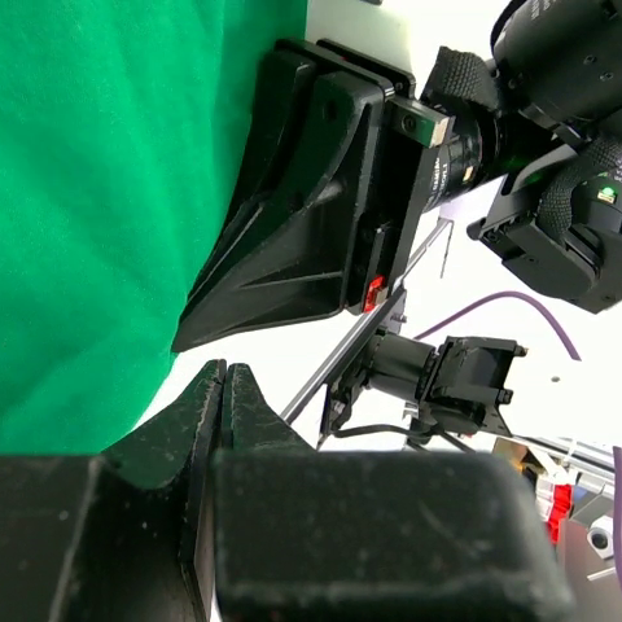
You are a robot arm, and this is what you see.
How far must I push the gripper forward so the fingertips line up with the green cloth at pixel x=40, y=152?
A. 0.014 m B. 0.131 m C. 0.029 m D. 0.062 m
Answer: C
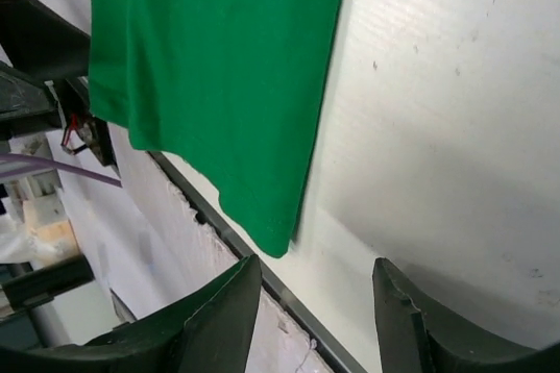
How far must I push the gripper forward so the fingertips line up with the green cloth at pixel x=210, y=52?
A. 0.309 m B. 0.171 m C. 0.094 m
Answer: C
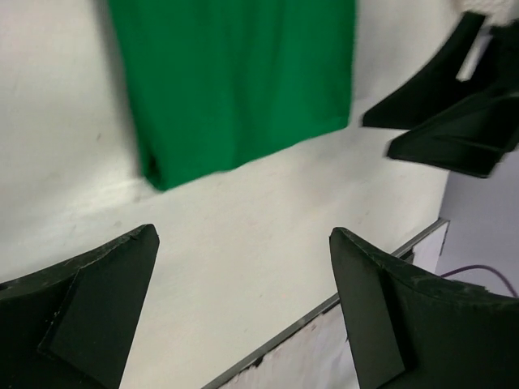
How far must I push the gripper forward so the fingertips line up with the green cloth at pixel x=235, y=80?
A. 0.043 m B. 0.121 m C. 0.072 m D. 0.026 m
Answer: B
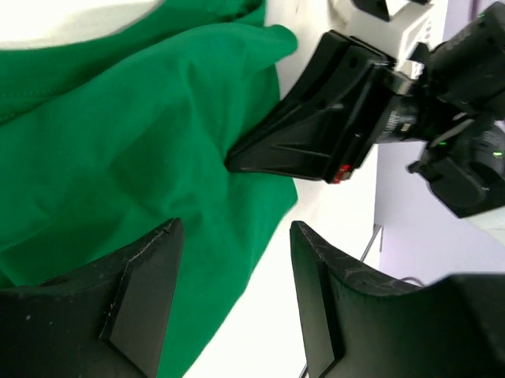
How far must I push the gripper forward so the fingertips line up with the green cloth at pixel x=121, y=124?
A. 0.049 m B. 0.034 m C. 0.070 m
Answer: B
